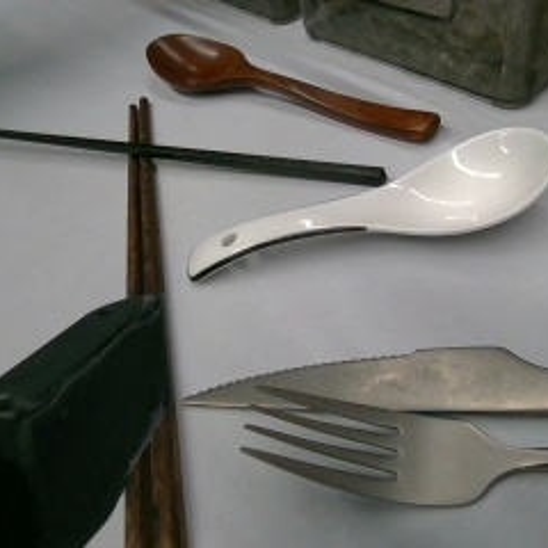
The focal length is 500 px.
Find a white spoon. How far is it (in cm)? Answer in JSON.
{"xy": [485, 179], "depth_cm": 17.3}
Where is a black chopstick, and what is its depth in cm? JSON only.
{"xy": [366, 176], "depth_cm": 19.8}
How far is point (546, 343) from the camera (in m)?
0.143
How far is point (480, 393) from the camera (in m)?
0.134
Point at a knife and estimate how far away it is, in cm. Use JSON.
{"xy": [473, 380], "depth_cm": 13.8}
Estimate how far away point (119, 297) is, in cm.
18.4
